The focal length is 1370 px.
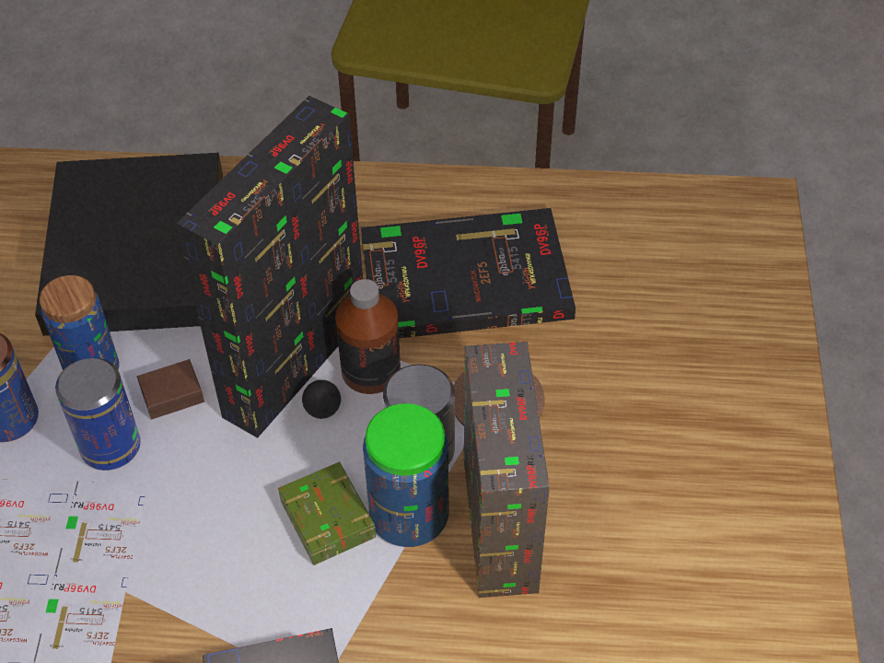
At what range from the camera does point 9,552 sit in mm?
1420

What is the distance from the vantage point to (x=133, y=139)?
3054 millimetres

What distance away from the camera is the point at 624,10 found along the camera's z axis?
331.4 centimetres

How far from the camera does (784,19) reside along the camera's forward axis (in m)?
3.288

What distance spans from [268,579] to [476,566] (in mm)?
212

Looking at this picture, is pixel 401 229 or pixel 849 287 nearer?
pixel 401 229

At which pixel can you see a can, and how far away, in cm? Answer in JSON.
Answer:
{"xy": [98, 413], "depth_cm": 139.7}

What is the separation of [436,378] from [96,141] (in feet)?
6.117

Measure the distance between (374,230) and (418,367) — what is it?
11.60 inches

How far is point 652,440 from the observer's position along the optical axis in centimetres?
149.9

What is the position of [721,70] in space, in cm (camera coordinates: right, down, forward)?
(64.6, -60.4, 317.9)

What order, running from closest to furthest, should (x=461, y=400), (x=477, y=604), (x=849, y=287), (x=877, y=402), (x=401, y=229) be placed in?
(x=477, y=604)
(x=461, y=400)
(x=401, y=229)
(x=877, y=402)
(x=849, y=287)

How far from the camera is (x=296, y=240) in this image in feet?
4.527

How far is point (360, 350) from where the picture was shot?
1.477m

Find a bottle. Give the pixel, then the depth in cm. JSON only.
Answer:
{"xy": [367, 338], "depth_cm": 146.2}

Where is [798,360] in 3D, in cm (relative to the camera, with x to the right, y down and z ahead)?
(40.6, 3.3, 156.4)

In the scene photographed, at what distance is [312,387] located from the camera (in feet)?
4.908

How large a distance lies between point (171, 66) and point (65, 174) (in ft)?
5.150

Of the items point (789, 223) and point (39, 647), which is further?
point (789, 223)
